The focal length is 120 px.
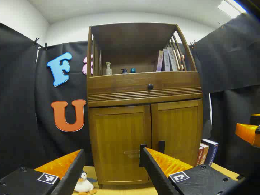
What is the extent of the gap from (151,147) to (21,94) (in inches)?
36.62

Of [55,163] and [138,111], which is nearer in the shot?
[55,163]

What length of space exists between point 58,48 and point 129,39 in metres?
0.695

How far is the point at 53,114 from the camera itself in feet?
2.490

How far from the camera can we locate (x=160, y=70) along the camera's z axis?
68.9cm

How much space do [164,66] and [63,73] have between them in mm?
786

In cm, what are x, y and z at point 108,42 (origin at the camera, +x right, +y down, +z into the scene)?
(-13.6, -43.6, 70.6)

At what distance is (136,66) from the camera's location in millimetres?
902

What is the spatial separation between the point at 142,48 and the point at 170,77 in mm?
458

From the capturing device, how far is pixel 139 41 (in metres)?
0.721

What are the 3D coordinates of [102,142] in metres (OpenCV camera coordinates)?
(-0.111, 0.219, 0.444)

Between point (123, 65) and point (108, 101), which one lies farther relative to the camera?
point (123, 65)

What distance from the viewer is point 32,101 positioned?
658 millimetres

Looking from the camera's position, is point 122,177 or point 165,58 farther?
point 165,58

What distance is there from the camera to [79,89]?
0.840 meters

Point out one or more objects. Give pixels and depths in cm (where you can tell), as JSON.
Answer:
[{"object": "wooden shoe cabinet", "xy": [145, 91], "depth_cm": 46.7}, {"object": "plush duck", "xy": [84, 185]}]

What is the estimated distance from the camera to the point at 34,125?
0.631m

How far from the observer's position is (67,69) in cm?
83.8
